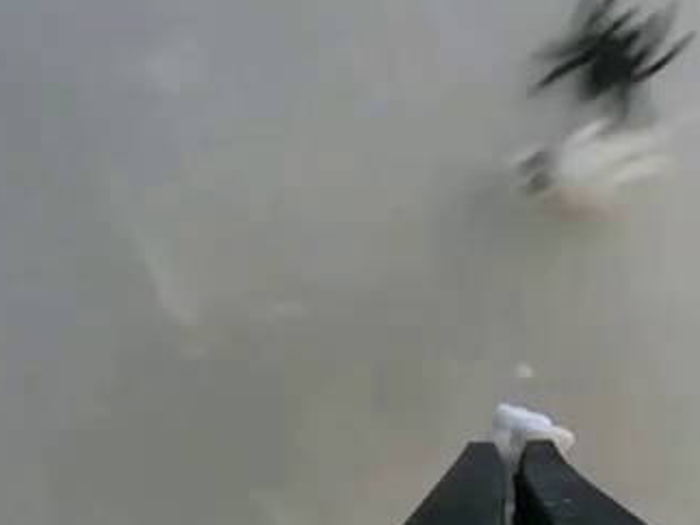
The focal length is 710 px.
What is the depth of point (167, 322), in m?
0.147
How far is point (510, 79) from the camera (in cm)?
15.5
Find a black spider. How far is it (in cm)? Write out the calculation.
Position in the image: (610, 46)
Edge pixels: (572, 24), (651, 77)
Size in pixels = √((651 − 572)² + (77 − 24)²) = 95 px
Real size ≈ 2.1 cm
Depth = focal length × real size / size in pixels = 710 × 2.1 / 95 = 15.7 cm
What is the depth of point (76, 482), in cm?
14.5
